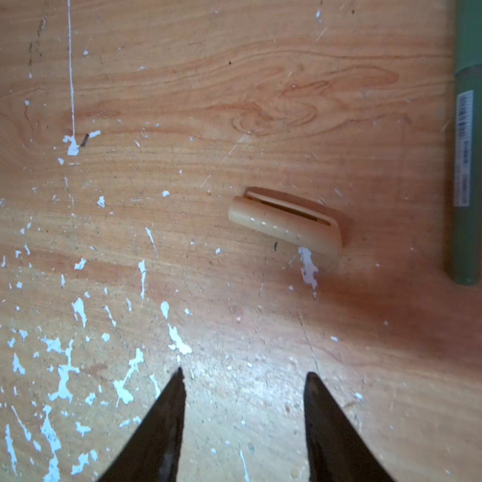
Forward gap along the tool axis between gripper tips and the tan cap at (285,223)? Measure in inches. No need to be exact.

About 2 in

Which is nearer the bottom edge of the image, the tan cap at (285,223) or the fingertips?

The fingertips

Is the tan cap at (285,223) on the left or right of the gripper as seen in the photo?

Right

